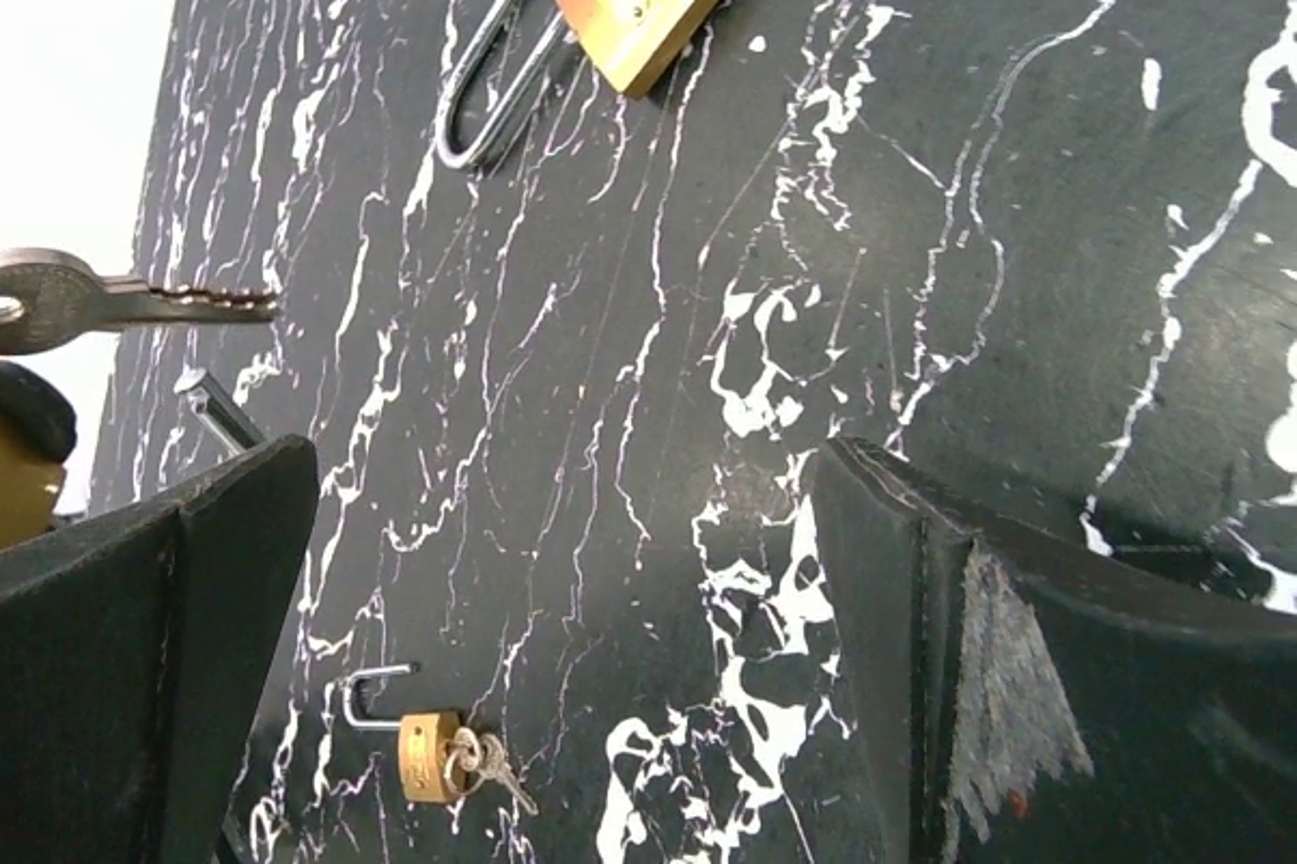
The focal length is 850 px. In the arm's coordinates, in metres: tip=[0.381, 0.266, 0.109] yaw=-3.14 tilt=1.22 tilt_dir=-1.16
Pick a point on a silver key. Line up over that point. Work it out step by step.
Silver key: at (44, 298)
Where the gripper would land: (833, 462)
Offset right in the picture ≈ -0.012 m
Offset up in the picture ≈ 0.017 m
Picture right, in the arm's axes = (cos(yaw), sin(yaw)) = (cos(-3.14), sin(-3.14)) = (-1.000, -0.002)
Picture up, in the arm's axes = (-sin(yaw), cos(yaw)) = (0.002, -1.000)
Move = offset right * picture right + offset up * picture up = -0.012 * (-1.000, -0.002) + 0.017 * (0.002, -1.000) = (0.012, -0.017) m
Target = tip + move = (0.381, 0.266) + (0.012, -0.017) = (0.393, 0.249) m
Distance to move = sqrt(0.012^2 + (-0.017)^2) = 0.021 m
Already lined up (within 0.02 m)? 0.021 >= 0.02, so no
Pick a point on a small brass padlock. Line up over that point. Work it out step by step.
Small brass padlock: at (427, 733)
Where the gripper would land: (833, 462)
Offset right in the picture ≈ -0.164 m
Offset up in the picture ≈ -0.094 m
Picture right, in the arm's axes = (cos(yaw), sin(yaw)) = (cos(-3.14), sin(-3.14)) = (-1.000, -0.002)
Picture up, in the arm's axes = (-sin(yaw), cos(yaw)) = (0.002, -1.000)
Move = offset right * picture right + offset up * picture up = -0.164 * (-1.000, -0.002) + (-0.094) * (0.002, -1.000) = (0.164, 0.094) m
Target = tip + move = (0.381, 0.266) + (0.164, 0.094) = (0.545, 0.360) m
Distance to move = sqrt(0.164^2 + 0.094^2) = 0.189 m
Already lined up (within 0.02 m)? 0.189 >= 0.02, so no
